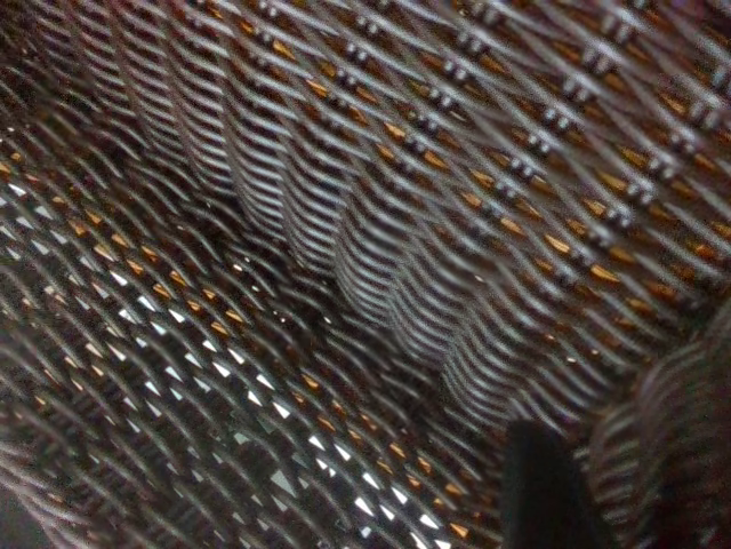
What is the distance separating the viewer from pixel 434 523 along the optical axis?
0.17 metres

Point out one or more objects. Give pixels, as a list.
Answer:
- dark weave (344, 263)
